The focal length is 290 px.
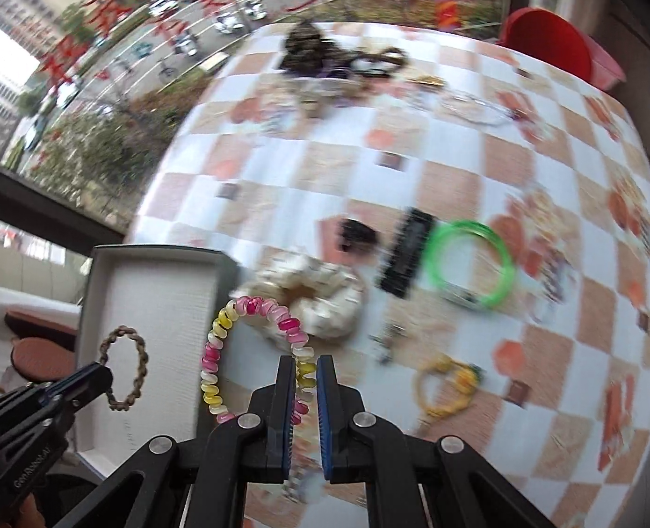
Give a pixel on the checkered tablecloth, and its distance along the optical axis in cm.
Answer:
(451, 170), 26.3 cm

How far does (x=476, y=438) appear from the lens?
0.607ft

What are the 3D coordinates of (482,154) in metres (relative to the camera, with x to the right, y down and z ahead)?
(0.171, -0.122, 0.263)

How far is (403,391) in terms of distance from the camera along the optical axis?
0.212 m

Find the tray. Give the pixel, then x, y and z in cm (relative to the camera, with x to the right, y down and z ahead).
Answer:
(161, 301), at (-17.8, 3.8, 27.6)

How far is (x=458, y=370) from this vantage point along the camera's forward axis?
0.682ft

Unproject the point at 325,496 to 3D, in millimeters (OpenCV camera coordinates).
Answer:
(4, 203, 192)

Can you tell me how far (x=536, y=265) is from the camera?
0.218 meters

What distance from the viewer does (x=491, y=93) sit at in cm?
28.7

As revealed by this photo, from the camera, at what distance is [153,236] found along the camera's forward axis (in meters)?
0.310

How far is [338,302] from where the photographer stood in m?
0.229

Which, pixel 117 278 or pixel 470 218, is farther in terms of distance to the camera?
pixel 117 278

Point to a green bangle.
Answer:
(470,264)

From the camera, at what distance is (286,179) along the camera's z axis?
296 millimetres

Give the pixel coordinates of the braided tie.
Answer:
[141, 353]

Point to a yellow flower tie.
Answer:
[446,389]

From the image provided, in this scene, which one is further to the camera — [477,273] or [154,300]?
[154,300]

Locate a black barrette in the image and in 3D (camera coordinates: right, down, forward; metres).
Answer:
[409, 251], at (0.073, -0.011, 0.240)

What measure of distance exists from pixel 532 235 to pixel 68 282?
3.574 metres

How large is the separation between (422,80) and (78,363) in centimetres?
57.5

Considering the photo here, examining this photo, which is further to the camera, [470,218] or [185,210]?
[185,210]

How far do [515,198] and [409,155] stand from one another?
0.119 meters

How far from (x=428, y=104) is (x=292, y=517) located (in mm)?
469
